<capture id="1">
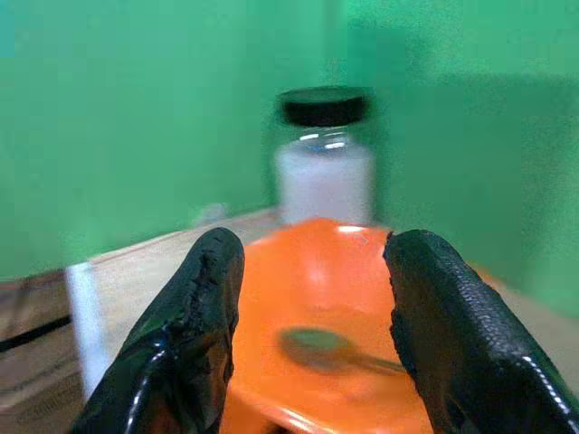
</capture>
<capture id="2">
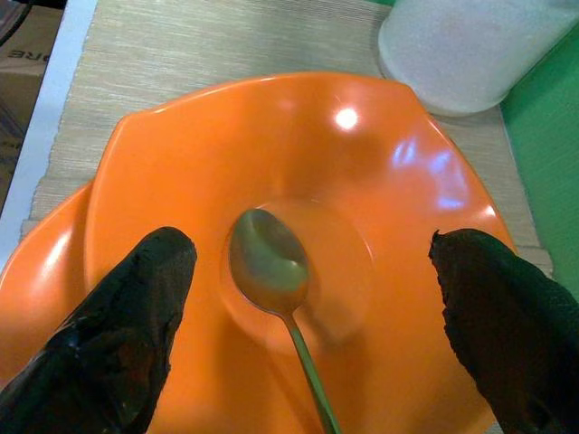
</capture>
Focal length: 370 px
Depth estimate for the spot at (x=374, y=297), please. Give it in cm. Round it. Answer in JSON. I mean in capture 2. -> {"value_cm": 18}
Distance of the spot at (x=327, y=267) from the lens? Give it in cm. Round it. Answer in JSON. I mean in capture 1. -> {"value_cm": 29}
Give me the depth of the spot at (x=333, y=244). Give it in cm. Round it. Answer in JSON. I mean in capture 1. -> {"value_cm": 30}
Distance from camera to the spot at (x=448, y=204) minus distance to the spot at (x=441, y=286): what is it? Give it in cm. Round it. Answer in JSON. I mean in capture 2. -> {"value_cm": 8}
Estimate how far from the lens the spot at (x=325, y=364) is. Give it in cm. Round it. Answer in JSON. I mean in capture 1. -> {"value_cm": 24}
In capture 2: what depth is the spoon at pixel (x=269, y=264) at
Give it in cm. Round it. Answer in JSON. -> {"value_cm": 18}
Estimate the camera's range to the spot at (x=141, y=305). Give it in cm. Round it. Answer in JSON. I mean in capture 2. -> {"value_cm": 7}
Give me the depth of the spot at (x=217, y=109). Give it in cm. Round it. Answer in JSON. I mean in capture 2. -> {"value_cm": 17}
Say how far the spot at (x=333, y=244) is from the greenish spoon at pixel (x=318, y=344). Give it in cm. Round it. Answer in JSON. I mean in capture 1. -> {"value_cm": 8}
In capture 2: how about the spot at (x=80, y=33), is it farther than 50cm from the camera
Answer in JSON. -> {"value": false}
